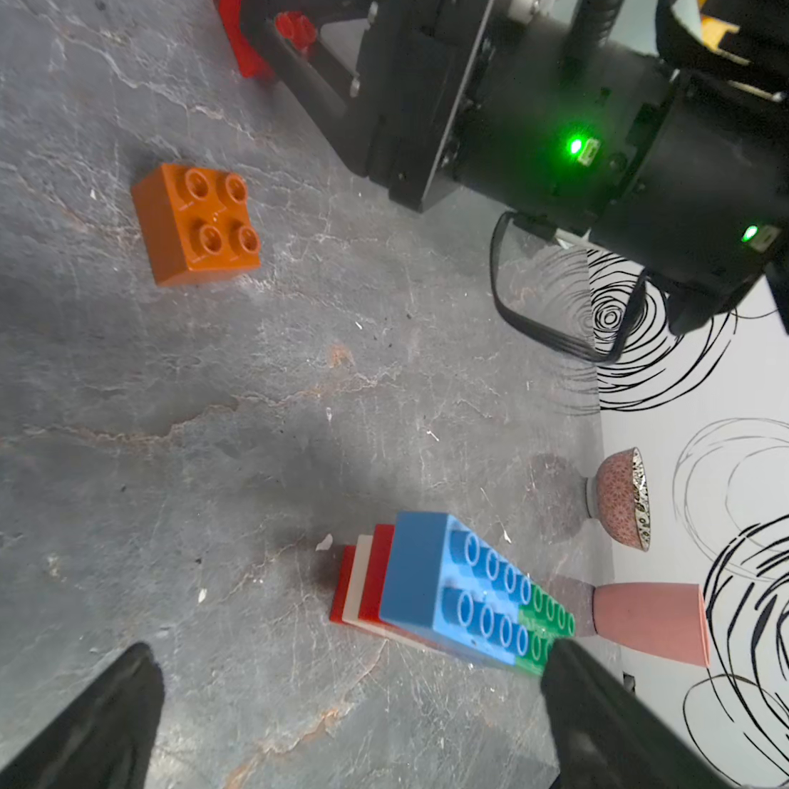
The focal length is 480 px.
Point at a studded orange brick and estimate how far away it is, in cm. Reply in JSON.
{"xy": [200, 236], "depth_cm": 15.0}
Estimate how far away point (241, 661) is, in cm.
17.1
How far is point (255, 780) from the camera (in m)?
0.170
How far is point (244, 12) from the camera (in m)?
0.188
